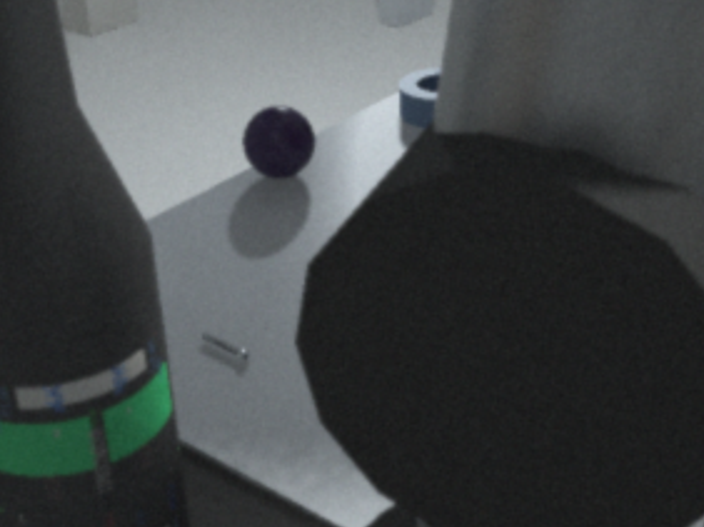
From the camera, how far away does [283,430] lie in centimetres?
47.3

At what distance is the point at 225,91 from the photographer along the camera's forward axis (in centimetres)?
262.6

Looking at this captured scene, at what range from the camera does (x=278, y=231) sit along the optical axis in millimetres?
619

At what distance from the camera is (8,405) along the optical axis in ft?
1.013

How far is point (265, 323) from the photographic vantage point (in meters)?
0.542

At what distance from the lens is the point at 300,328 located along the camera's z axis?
268 mm

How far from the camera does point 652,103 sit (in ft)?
0.763
